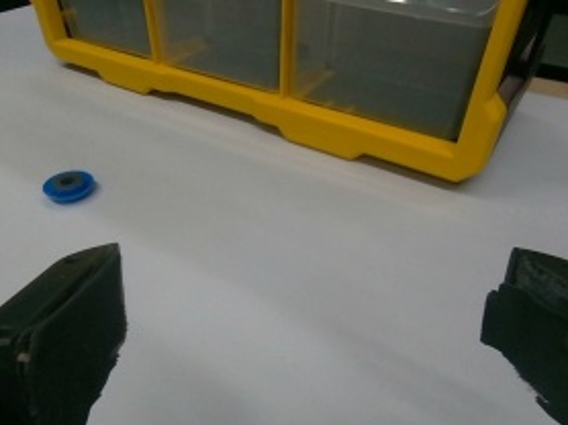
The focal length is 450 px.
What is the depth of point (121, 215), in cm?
25.3
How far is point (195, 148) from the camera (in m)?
0.307
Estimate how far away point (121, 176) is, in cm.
28.2
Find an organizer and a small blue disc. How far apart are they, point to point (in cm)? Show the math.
Organizer: pixel (385, 78), depth ~ 26.3 cm
Small blue disc: pixel (72, 184), depth ~ 26.4 cm
Difference across the image ~ 19.6 cm
Depth difference = 26.4 - 26.3 = 0.1 cm
Total distance = sqrt(difference across the image**2 + depth difference**2) = sqrt(19.6**2 + 0.1**2) = 19.6 cm
